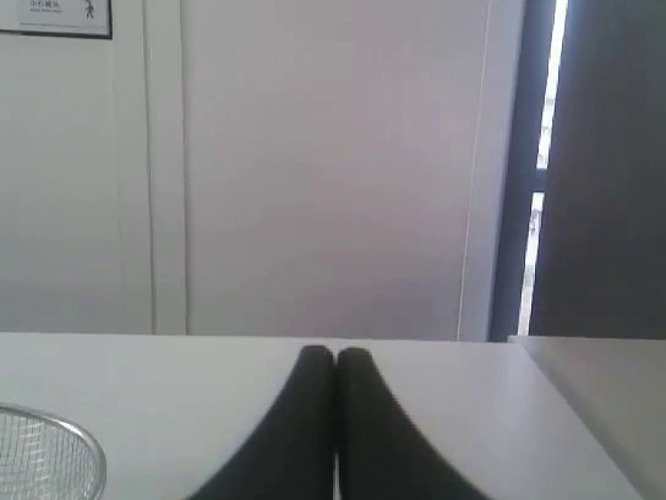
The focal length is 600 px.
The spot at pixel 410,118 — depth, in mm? 1110
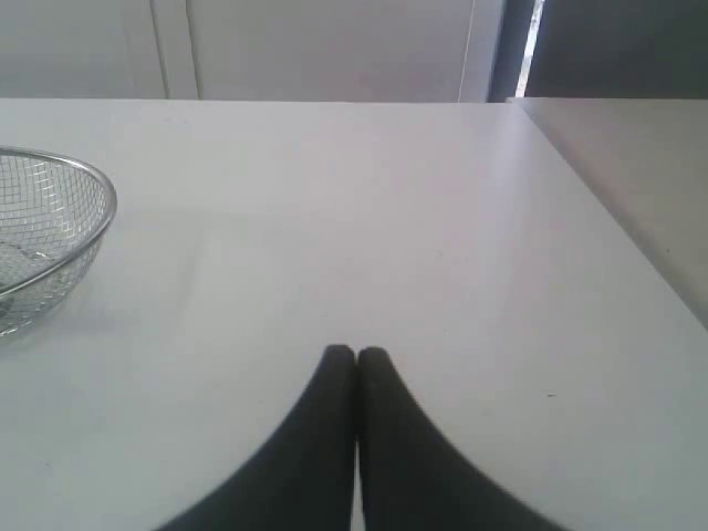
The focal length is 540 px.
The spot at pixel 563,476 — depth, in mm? 286
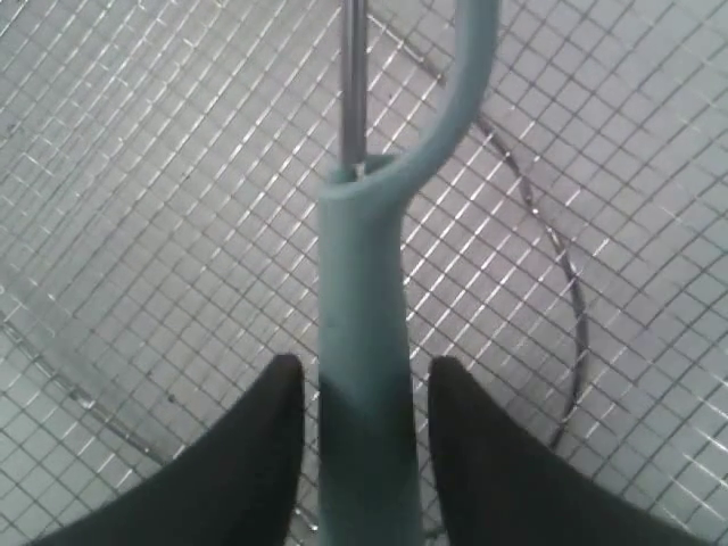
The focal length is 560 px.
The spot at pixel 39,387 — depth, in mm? 153
